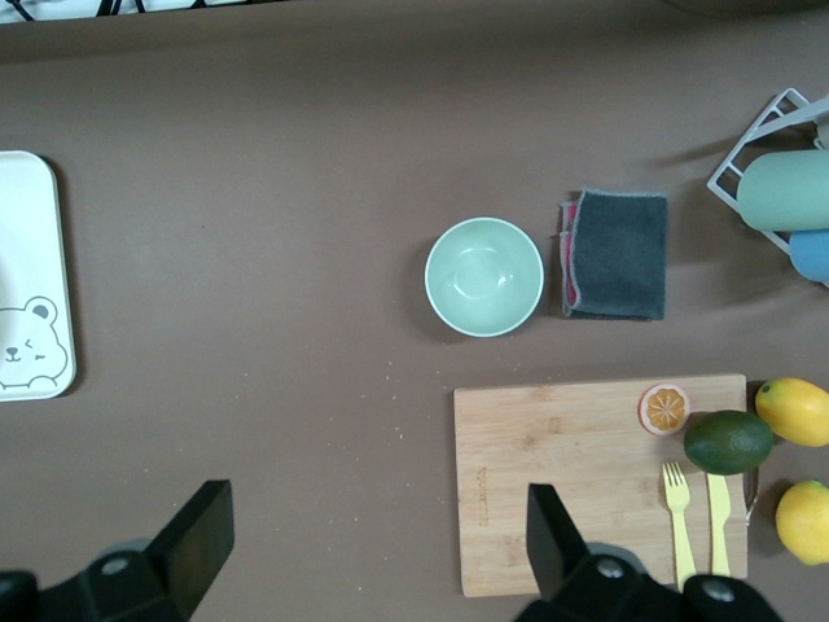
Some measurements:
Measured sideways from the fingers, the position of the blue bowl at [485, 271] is 0.09 metres to the right.
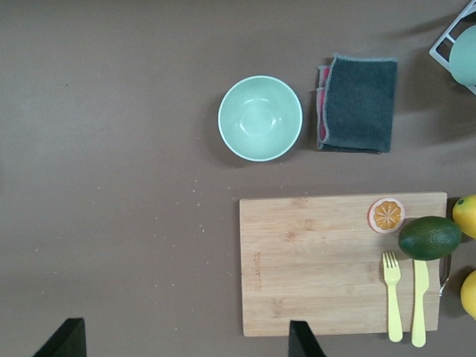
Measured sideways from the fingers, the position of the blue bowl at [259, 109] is 0.08 metres to the right.
